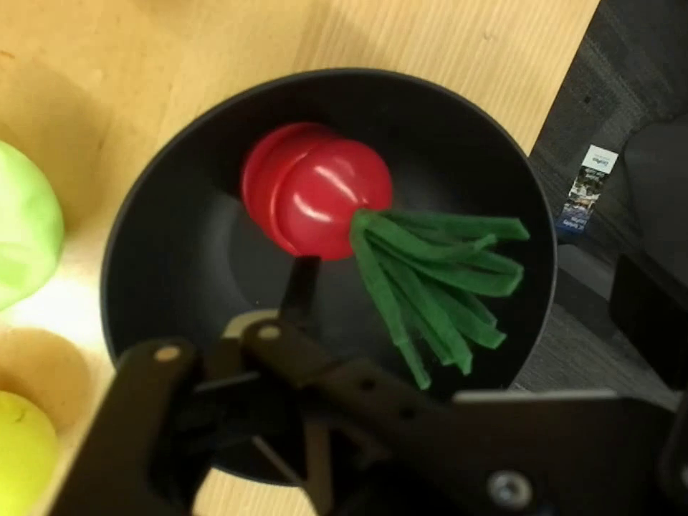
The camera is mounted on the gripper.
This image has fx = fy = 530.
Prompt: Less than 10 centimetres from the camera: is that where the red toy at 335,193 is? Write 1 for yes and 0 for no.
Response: 0

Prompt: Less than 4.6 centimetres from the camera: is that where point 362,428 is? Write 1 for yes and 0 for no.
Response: 0

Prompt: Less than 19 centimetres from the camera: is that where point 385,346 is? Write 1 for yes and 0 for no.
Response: 0

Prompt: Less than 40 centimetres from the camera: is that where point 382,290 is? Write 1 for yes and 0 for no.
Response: 1

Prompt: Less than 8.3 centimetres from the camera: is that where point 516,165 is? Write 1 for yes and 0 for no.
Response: 0

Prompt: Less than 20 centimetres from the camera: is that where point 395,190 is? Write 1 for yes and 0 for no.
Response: 0

